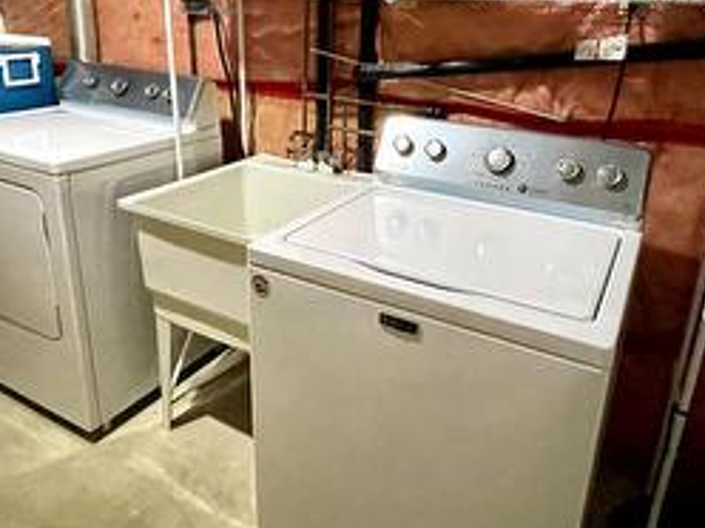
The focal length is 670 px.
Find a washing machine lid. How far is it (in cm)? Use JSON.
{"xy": [470, 248], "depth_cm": 129.1}
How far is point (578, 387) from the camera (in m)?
1.01
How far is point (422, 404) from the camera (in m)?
1.15
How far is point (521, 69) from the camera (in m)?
1.72
